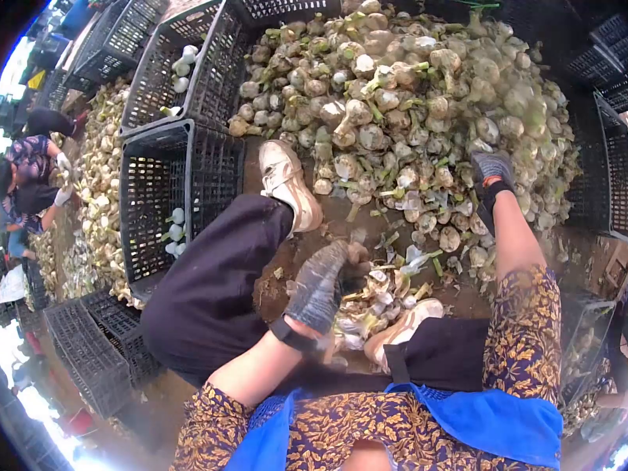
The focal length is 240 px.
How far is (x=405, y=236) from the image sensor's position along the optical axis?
0.581 m

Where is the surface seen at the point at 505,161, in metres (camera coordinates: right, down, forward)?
(0.325, -0.133, 0.304)

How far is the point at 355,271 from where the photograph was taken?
331 millimetres

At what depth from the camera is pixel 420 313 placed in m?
0.543

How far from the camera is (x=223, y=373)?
267 mm

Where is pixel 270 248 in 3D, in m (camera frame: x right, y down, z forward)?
(-0.082, 0.025, 0.452)

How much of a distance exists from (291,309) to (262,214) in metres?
0.231

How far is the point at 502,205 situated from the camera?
0.267m

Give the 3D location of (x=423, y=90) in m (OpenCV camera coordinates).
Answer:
(0.233, -0.322, 0.422)

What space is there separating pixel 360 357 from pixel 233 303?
49.5 cm

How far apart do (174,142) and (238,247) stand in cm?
41.1

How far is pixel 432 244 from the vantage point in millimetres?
569

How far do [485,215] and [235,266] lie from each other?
0.419 m

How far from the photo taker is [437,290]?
582mm

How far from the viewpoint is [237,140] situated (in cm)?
60.1

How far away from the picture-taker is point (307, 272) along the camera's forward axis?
295 millimetres

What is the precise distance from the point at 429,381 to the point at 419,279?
0.315 meters

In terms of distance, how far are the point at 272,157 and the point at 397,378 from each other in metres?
0.514
